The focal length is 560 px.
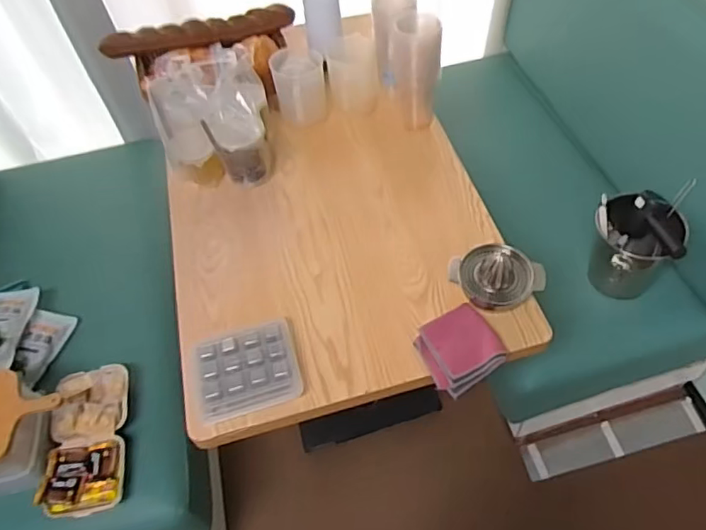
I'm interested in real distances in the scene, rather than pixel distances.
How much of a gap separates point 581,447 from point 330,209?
999 millimetres

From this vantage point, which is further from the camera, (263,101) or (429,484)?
(429,484)

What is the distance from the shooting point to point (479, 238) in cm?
104.3

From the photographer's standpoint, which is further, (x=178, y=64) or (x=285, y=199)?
(x=285, y=199)

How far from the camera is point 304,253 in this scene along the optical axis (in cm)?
108.5

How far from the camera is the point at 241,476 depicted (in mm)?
1640

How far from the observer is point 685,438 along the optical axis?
149.8cm

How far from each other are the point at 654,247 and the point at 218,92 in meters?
0.947

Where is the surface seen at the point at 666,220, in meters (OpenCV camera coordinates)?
(0.668, -0.094, 1.140)

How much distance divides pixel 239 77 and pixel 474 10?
0.930m

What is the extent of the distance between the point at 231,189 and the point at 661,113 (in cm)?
103.6

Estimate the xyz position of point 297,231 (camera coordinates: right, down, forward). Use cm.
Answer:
(-11.0, -6.7, 111.8)

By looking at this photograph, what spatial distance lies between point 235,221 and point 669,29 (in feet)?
3.566

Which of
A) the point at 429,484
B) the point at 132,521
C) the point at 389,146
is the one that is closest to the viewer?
the point at 389,146

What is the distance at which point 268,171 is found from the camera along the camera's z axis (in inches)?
47.51

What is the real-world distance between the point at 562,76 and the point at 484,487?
1.127 metres

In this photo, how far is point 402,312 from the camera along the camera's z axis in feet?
3.190

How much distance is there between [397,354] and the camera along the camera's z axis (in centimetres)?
92.9

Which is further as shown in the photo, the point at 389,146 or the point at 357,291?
the point at 389,146

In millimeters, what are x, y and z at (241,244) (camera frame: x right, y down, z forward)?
(-217, -40, 1119)

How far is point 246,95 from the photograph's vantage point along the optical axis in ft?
3.661

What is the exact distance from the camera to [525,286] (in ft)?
3.037

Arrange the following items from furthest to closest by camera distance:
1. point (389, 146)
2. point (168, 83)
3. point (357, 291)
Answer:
point (389, 146) > point (168, 83) > point (357, 291)
